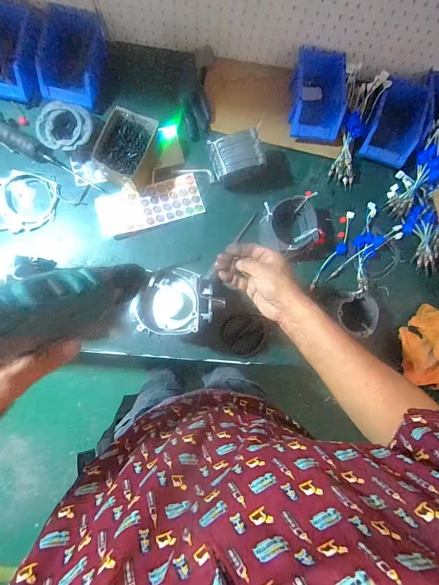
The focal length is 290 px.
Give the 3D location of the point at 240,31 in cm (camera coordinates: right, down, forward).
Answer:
(4.8, -59.0, 64.5)

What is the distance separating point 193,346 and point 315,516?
0.543 m

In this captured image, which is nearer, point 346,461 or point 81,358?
point 346,461

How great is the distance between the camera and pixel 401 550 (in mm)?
156

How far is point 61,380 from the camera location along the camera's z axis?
1.364 m

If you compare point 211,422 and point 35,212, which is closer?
point 211,422

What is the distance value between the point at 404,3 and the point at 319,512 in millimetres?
854

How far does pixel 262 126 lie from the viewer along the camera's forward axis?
0.710 metres

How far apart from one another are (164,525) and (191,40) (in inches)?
35.51

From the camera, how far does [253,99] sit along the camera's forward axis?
0.706 m

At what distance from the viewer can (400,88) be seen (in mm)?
687

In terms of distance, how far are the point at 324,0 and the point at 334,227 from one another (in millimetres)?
451

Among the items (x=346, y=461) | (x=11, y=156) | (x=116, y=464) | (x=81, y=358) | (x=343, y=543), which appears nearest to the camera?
(x=343, y=543)

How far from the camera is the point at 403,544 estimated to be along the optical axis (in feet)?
0.531

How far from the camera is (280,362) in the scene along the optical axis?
70.3 centimetres

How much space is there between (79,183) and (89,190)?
0.089 feet

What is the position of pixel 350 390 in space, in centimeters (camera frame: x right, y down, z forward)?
(16.6, 12.5, 36.4)

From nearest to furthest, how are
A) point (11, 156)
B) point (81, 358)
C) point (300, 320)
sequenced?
point (300, 320) → point (11, 156) → point (81, 358)

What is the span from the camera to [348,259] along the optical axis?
727 mm

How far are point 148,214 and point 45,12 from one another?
46.8 centimetres

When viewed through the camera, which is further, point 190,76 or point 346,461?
point 190,76

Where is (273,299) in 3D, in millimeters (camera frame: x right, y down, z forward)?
(78, 11, 412)

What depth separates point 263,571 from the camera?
15.4cm
